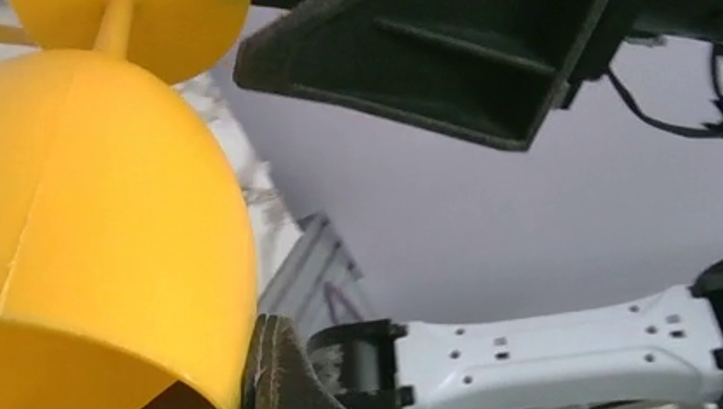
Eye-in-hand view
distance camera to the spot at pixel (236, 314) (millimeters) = 114
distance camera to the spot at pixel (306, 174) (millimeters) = 807
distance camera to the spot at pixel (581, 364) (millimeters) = 474
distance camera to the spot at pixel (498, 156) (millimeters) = 752
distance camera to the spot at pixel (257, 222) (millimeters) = 707
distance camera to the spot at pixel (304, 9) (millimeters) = 182
